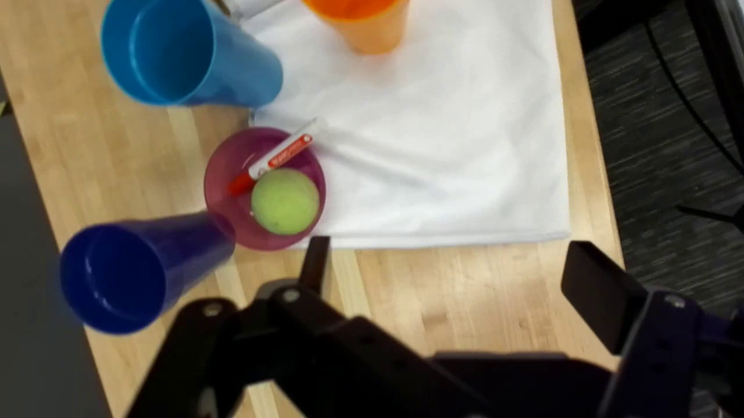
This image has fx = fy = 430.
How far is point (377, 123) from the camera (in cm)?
43.2
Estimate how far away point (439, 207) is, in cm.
43.8
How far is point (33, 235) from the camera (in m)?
1.33
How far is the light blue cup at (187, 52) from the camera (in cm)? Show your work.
Actual size ≈ 14.5 cm
Endpoints: (102, 51), (274, 54)
Size in pixels = √((274 − 102)² + (54 − 51)²) = 172 px
Depth = focal length × actual size / size in pixels = 430 × 14.5 / 172 = 36.2 cm
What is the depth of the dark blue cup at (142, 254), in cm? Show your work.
Actual size ≈ 12.8 cm
Endpoints: (73, 310), (193, 214)
Size in pixels = √((193 − 73)² + (310 − 214)²) = 154 px
Depth = focal length × actual size / size in pixels = 430 × 12.8 / 154 = 35.7 cm
